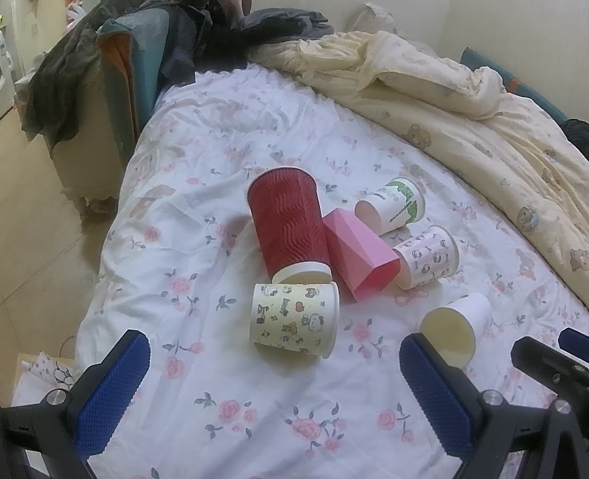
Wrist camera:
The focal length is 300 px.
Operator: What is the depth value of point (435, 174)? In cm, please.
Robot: 50.5
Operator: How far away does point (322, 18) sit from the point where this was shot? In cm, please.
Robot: 91.9
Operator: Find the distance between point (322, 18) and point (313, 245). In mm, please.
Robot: 1085
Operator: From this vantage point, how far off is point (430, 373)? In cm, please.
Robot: 8.2
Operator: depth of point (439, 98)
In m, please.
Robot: 0.548
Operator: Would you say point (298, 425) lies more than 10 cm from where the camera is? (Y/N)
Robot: Y
